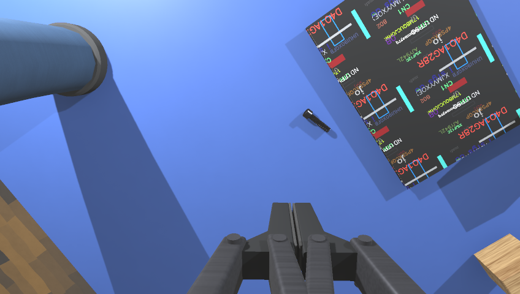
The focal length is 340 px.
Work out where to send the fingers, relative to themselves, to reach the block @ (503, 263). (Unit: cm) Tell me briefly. 29.7cm right, 19.2cm down and 26.1cm forward to reach the block @ (503, 263).
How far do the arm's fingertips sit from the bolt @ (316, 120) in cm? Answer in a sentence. The gap is 30.0cm.
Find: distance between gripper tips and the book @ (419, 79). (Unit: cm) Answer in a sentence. The fingertips are 33.9cm from the book @ (419, 79).
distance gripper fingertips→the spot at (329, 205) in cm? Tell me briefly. 34.0cm, roughly.
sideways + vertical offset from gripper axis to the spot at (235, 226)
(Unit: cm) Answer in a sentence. Go 5.7cm left and 16.7cm down.
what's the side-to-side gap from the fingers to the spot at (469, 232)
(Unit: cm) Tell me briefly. Just about 27.3cm right.
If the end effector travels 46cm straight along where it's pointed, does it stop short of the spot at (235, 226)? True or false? false
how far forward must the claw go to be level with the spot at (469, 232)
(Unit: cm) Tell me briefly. 30.1cm from the fingertips.
